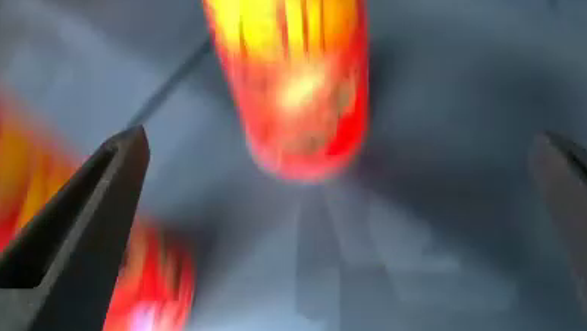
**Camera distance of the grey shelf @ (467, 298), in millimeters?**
roughly 224 mm

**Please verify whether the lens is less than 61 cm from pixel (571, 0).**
yep

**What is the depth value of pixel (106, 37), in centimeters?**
roughly 31.3 cm

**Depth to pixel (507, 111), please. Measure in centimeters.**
roughly 26.3 cm

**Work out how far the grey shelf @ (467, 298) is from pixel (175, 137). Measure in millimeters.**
roughly 169 mm

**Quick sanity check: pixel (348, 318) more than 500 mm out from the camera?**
nope

